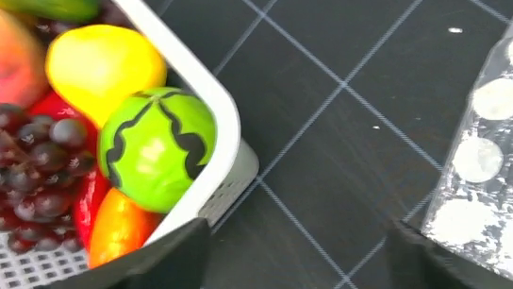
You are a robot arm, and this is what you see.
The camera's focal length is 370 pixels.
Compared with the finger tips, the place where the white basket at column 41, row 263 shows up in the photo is lower.
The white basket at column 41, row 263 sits 11.6 inches from the gripper's fingertips.
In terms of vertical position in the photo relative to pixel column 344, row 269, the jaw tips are further up.
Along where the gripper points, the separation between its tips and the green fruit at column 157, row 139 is 2.9 inches.
